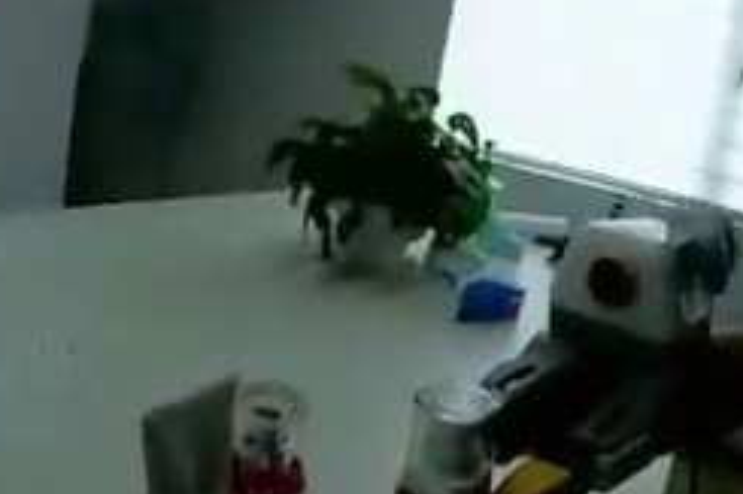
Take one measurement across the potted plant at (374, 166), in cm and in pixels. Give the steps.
Actual span: about 33.6 cm
Opposite edges: (322, 118), (458, 243)
Apparent span = sqrt((458 - 322)^2 + (243 - 118)^2) = 185 px
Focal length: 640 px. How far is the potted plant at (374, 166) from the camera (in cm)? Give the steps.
Distance = focal length * actual span / apparent span = 640 * 33.6 / 185 = 116.2 cm
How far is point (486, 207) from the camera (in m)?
1.221
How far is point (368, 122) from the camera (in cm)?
111.5
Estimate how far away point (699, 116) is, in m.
2.229
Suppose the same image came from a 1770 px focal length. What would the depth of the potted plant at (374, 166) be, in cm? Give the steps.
Distance = focal length * actual span / apparent span = 1770 * 33.6 / 185 = 321.5 cm
